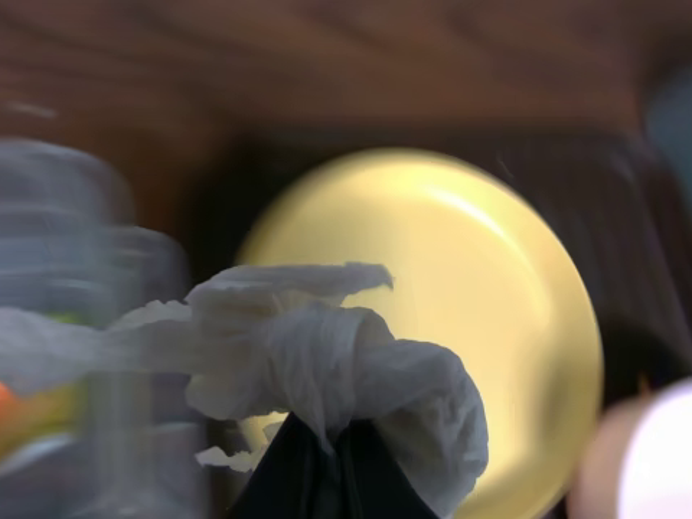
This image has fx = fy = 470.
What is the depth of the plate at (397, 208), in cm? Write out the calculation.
Real span ≈ 19.1 cm
Opposite edges: (326, 164), (576, 459)
Apparent span = √((576 - 326)² + (459 - 164)²) = 387 px
Distance = focal length × real span / apparent span = 470 × 19.1 / 387 = 23.2 cm
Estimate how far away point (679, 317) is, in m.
0.282
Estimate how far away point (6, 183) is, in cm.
22.4
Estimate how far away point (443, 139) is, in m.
0.279
